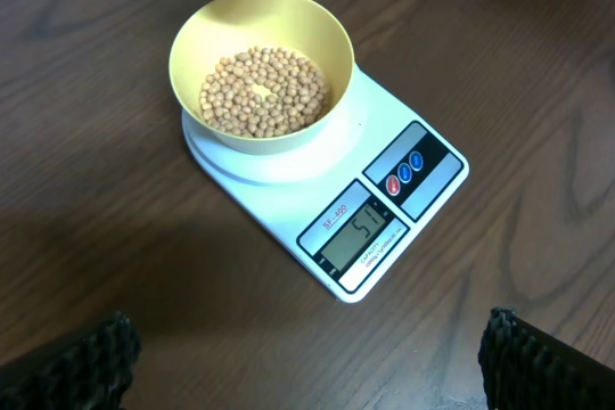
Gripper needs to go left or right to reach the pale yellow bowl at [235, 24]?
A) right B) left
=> B) left
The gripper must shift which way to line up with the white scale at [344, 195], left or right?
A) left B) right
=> B) right
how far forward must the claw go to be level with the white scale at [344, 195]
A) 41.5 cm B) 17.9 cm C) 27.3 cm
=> B) 17.9 cm
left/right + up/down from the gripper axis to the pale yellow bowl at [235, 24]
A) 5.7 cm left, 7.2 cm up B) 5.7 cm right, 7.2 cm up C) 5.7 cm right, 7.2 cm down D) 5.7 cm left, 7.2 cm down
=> A) 5.7 cm left, 7.2 cm up
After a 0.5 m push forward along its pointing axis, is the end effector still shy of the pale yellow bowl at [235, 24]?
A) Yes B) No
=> B) No
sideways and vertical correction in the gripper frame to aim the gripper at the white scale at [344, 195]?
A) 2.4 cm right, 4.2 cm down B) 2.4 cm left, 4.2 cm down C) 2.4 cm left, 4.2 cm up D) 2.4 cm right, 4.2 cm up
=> A) 2.4 cm right, 4.2 cm down
